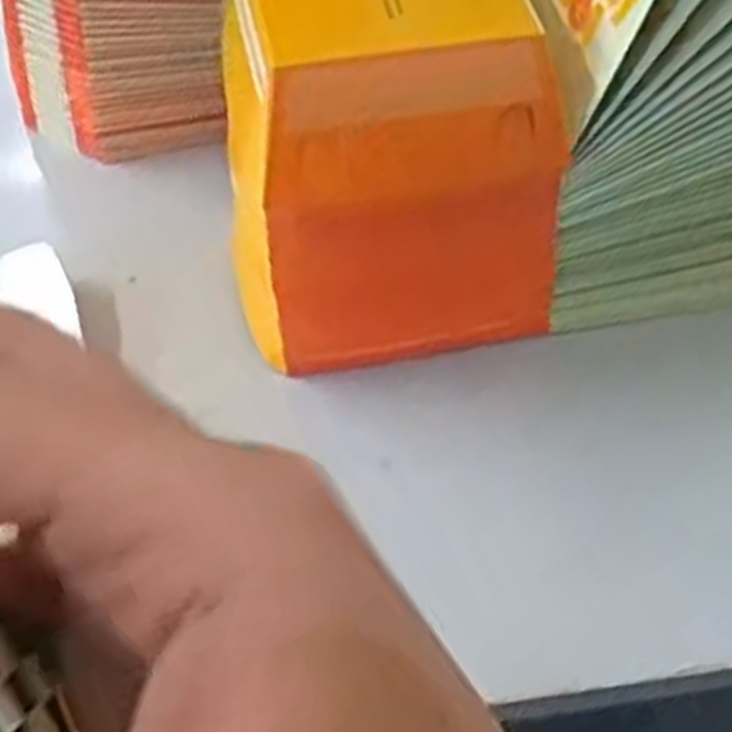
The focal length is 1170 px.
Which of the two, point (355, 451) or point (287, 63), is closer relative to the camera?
point (287, 63)

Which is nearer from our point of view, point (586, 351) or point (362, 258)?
point (362, 258)

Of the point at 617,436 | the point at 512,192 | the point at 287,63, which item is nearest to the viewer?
the point at 287,63

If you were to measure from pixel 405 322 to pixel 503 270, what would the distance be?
0.042 m

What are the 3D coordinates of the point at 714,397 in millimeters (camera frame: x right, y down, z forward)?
(138, 12, 461)

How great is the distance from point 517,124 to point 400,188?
4.5 cm

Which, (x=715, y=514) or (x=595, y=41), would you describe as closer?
(x=595, y=41)

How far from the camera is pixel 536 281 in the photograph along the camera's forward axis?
452mm

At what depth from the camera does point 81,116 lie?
1.790ft

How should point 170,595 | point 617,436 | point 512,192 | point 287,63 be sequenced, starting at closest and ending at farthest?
point 170,595 → point 287,63 → point 512,192 → point 617,436

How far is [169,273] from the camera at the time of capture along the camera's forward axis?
1.660 ft

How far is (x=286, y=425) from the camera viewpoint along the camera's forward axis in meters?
0.471

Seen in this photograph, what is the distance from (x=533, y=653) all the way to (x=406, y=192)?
188 millimetres

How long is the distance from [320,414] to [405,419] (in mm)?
34

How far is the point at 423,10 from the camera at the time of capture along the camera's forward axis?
392 mm

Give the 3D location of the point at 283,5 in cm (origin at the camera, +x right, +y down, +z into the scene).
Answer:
(-2.7, -11.9, 39.7)

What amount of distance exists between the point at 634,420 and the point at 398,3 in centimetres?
18.5

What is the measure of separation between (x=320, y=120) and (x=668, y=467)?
194 mm

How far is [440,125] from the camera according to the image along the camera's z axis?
0.395 meters

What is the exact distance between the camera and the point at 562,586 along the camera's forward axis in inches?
18.13

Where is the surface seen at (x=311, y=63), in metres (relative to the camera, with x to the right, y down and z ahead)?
(-0.017, -0.096, 0.380)

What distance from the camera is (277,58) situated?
38.0 centimetres

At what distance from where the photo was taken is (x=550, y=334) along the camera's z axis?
1.552ft
